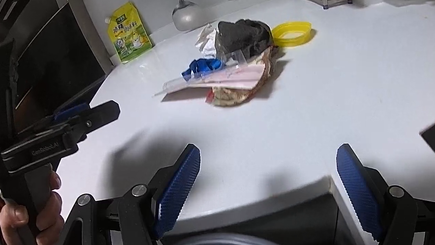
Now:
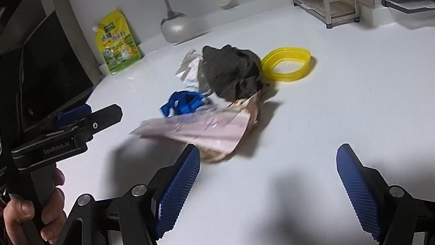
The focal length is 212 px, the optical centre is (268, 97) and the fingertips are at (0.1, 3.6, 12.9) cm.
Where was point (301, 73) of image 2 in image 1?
[305, 38]
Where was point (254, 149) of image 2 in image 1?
[269, 93]
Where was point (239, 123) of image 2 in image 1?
[257, 70]
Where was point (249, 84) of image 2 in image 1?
[262, 46]
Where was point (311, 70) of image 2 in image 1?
[313, 37]
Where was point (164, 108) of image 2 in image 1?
[185, 73]
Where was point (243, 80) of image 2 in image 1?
[256, 43]
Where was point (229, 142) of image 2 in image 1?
[250, 83]
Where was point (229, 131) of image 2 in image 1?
[249, 76]
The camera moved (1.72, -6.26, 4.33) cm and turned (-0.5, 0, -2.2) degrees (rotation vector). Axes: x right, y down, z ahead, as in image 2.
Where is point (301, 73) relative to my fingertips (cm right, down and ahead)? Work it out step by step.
In image 1: (305, 38)
Lens distortion: small
Corrected for the turn = (305, 38) rotated by (0.5, 0, 2.2) degrees = (307, 37)
Shift in y = 37 - 73 = -36 px
Pixels from centre = 37 - 97 = -60 px
Depth = (focal length * move down - pixels from centre * move ahead) / shift = (212 * (-6.26) - (-60) * 4.33) / (-36) = (-1327.12 - (-259.8)) / (-36) = -1067.32 / (-36) = 29.6 cm
Right of the camera ≈ 4.8 cm
Down from the camera ≈ -3.4 cm
Offset = (right, down, depth) - fingertips = (4.8, -3.4, 29.6) - (0.1, 3.6, 12.9) = (4.7, -7.0, 16.7) cm
Between the fingers? no
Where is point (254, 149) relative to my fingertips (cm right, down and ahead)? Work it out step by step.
In image 1: (269, 93)
Lens distortion: small
Corrected for the turn = (269, 93) rotated by (0.5, 0, 2.2) degrees = (269, 91)
Shift in y = 91 - 149 = -58 px
Pixels from centre = 91 - 97 = -6 px
Depth = (focal length * move down - pixels from centre * move ahead) / shift = (212 * (-6.26) - (-6) * 4.33) / (-58) = (-1327.12 - (-25.98)) / (-58) = -1301.14 / (-58) = 22.4 cm
Right of the camera = (x - centre x) * depth / focal length = (254 - 268) * 22.4 / 212 = -1.5 cm
Down from the camera = (y - centre y) * depth / focal length = (149 - 97) * 22.4 / 212 = 5.5 cm
Offset = (right, down, depth) - fingertips = (-1.5, 5.5, 22.4) - (0.1, 3.6, 12.9) = (-1.6, 1.9, 9.5) cm
Between the fingers? no
